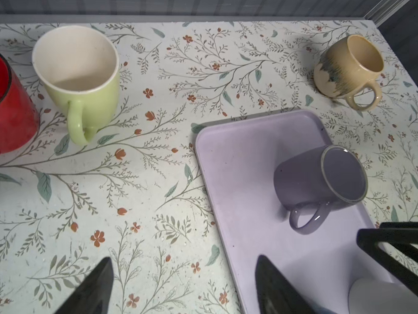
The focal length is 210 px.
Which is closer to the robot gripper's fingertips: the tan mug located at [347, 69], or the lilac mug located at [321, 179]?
the lilac mug
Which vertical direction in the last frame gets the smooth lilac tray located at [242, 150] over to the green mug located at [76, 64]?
up
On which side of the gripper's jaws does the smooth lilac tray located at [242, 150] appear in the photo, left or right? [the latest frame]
right
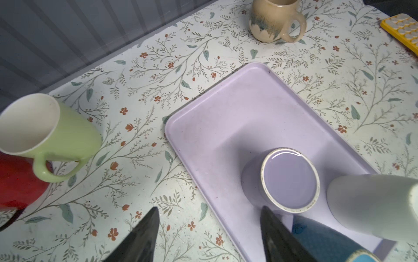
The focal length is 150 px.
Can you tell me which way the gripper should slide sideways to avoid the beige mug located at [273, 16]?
left
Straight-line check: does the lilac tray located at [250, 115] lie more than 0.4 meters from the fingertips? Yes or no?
no
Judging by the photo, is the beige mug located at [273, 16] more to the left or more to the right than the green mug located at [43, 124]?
right
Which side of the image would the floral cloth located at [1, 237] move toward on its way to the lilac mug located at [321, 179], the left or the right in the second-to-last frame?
right
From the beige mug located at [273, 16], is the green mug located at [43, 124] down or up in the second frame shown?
down
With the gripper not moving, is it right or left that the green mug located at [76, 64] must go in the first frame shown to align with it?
right
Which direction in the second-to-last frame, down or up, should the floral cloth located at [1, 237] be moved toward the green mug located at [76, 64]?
up
